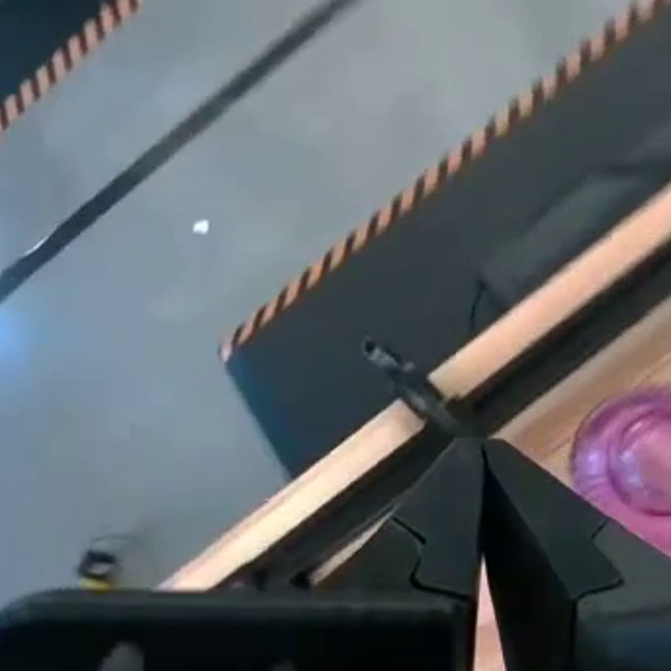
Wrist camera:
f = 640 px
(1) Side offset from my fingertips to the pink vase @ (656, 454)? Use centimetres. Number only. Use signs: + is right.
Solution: 7
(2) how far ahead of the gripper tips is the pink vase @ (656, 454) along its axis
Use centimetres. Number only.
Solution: 9
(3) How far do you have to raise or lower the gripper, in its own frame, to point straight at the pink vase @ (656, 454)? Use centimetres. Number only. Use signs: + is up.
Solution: -5
